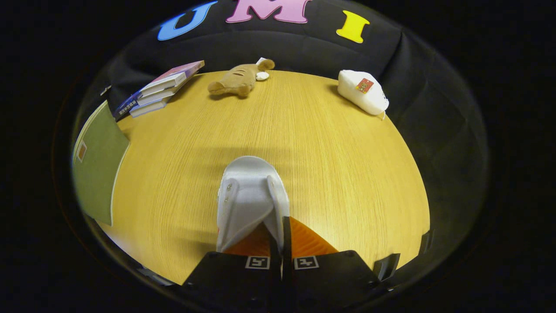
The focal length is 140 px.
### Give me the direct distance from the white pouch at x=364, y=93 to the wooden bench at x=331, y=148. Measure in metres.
0.23

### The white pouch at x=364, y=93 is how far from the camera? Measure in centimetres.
31

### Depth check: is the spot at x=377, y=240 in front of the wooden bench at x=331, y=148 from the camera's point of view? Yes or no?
Yes.

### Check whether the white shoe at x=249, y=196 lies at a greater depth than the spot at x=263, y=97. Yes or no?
No.

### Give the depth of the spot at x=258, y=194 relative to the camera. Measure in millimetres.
163

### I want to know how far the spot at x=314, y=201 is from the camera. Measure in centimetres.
20

